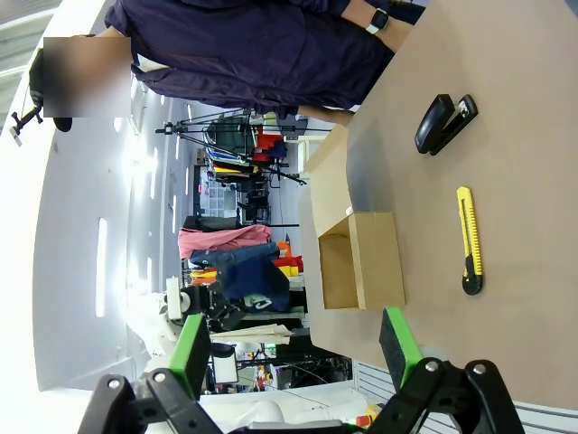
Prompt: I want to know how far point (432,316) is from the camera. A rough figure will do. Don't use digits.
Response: Four hundred ninety-two millimetres

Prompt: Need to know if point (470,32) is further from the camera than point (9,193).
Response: No

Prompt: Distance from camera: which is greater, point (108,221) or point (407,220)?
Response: Point (108,221)

